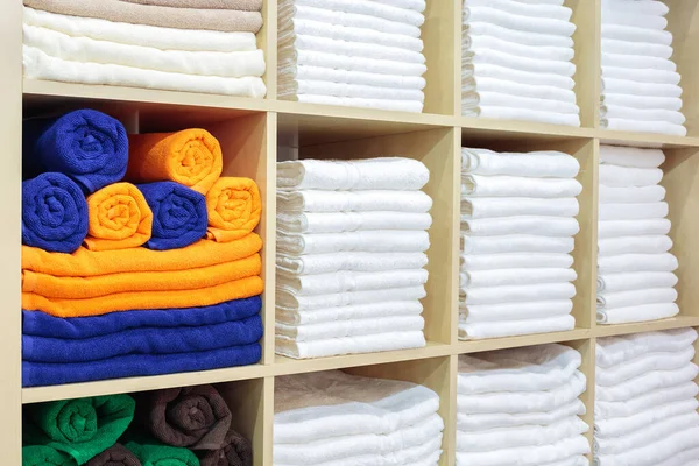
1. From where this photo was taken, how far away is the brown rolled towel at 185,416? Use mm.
1886
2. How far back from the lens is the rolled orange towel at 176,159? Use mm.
1873
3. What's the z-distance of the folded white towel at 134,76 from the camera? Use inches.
70.8
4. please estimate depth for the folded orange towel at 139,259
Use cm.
181.3
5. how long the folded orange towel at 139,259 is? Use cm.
33.6
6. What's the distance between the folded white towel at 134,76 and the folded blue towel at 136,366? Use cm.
40.9
